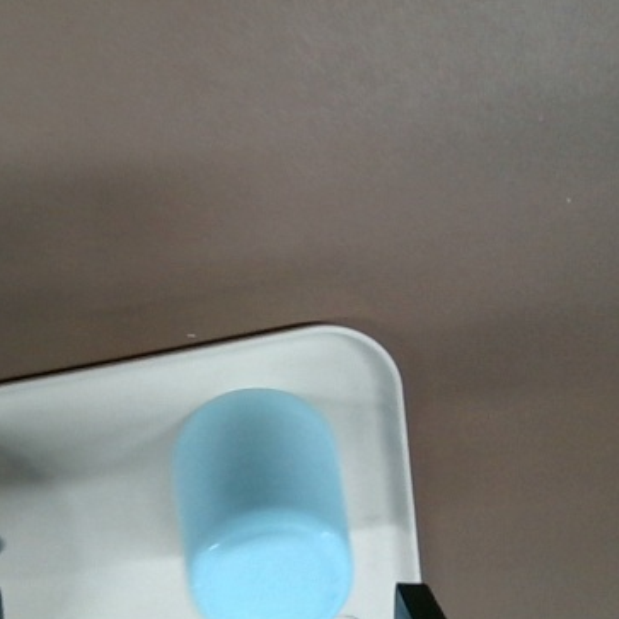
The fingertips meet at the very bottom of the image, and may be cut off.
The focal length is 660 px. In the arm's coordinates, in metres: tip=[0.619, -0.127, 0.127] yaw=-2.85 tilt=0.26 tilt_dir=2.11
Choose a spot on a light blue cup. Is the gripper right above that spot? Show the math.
Light blue cup: pixel (260, 498)
Spot straight below the gripper: (200, 393)
Error right in the image ≈ 0.019 m
Error up in the image ≈ -0.007 m
Image right, in the arm's axes = (cos(yaw), sin(yaw)) = (cos(-2.85), sin(-2.85)) = (-0.958, -0.287)
Image up, in the arm's axes = (-sin(yaw), cos(yaw)) = (0.287, -0.958)
Move = error right × image right + error up × image up = 0.019 × (-0.958, -0.287) + (-0.007) × (0.287, -0.958) = (-0.020, 0.001) m
New position = tip + move = (0.619, -0.127) + (-0.020, 0.001) = (0.599, -0.126) m
Length of the move = √((-0.020)² + 0.001²) = 0.02002 m
Lined up (within 0.02 m)? 0.02002 ≥ 0.02, so no
